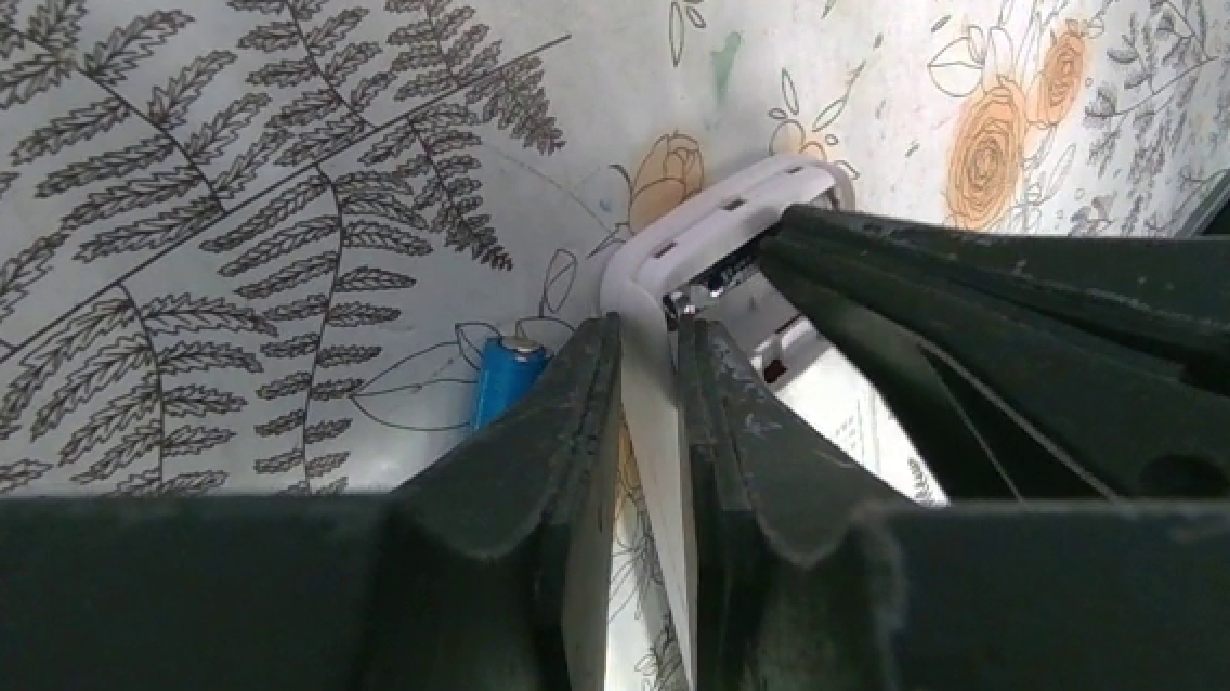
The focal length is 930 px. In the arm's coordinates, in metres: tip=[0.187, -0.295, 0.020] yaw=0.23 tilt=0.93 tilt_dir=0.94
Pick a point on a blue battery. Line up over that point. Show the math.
Blue battery: at (512, 358)
Going straight down, the gripper lands at: (614, 319)
Error right in the picture ≈ -0.026 m
Error up in the picture ≈ 0.005 m (measured parallel to the ground, though from here the point appears below the landing spot)
Picture right, in the arm's axes = (cos(yaw), sin(yaw)) = (cos(0.23), sin(0.23)) = (0.974, 0.228)
Picture up, in the arm's axes = (-sin(yaw), cos(yaw)) = (-0.228, 0.974)
Move = error right * picture right + error up * picture up = -0.026 * (0.974, 0.228) + 0.005 * (-0.228, 0.974) = (-0.026, -0.001) m
New position = tip + move = (0.187, -0.295) + (-0.026, -0.001) = (0.161, -0.296) m
Length of the move = sqrt((-0.026)^2 + (-0.001)^2) = 0.026 m
Lined up already (within 0.02 m)? 0.026 >= 0.02, so no
